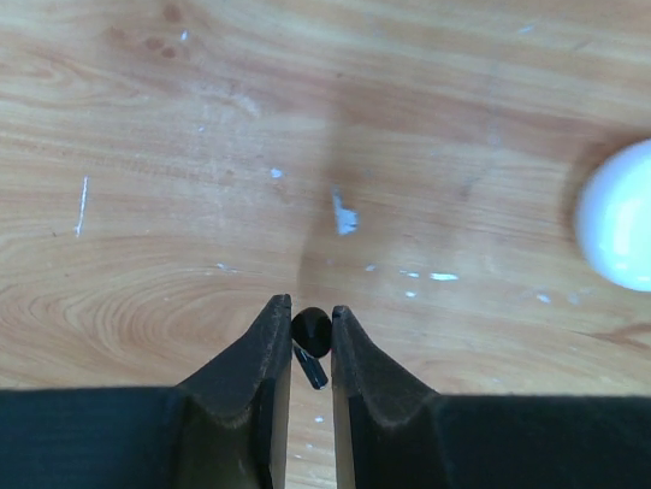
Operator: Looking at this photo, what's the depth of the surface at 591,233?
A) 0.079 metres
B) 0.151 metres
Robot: B)
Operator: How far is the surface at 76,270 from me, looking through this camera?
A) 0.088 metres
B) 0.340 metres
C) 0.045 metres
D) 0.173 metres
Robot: D)
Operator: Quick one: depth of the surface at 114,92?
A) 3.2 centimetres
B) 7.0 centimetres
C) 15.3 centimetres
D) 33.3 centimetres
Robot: C)
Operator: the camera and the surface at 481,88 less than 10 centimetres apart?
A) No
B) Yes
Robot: A)
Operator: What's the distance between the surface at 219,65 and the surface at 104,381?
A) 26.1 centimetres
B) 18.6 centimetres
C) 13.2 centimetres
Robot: C)
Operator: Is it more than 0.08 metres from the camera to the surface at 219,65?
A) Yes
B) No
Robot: A)
